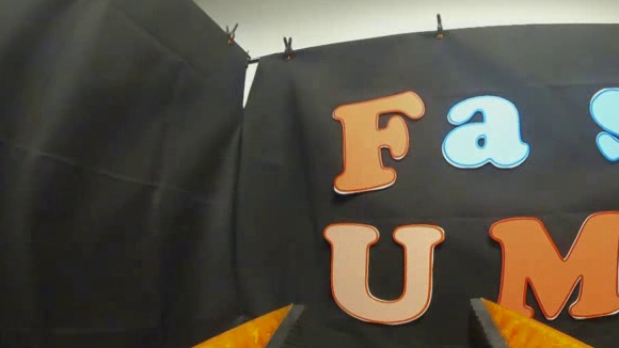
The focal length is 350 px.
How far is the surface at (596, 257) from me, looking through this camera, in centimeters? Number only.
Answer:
52.6
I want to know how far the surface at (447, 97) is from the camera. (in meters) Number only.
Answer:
0.807
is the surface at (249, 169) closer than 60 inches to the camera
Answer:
yes
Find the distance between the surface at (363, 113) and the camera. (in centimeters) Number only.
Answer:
90.8
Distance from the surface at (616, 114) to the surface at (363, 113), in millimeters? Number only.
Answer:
680
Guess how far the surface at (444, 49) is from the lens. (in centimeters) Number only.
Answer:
86.0
